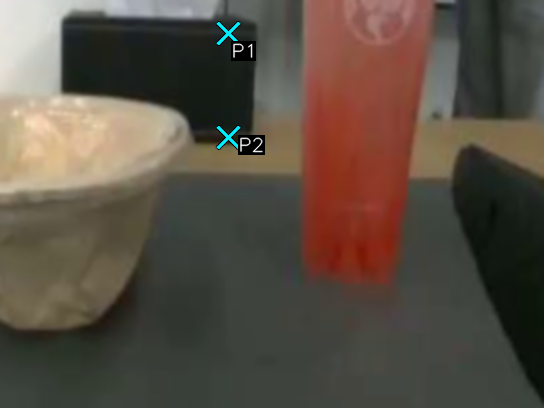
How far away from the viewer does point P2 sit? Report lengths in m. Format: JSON {"answer_m": 0.689}
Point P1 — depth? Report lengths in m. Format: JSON {"answer_m": 0.668}
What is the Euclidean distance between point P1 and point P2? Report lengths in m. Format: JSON {"answer_m": 0.080}
